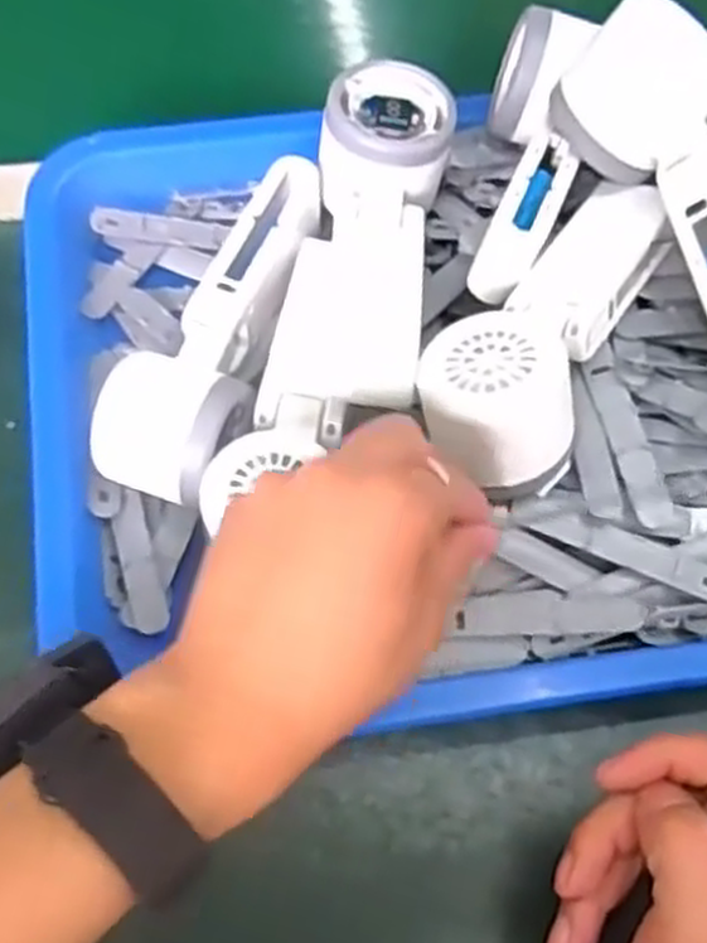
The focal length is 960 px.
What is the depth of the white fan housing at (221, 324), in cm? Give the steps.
Edge pixels: (309, 159), (126, 487)
Real span ≈ 16.8 cm
Span in the image = √((309 - 126)² + (487 - 159)²) = 376 px
Depth = focal length · real span / span in the image = 960 · 16.8 / 376 = 42.9 cm
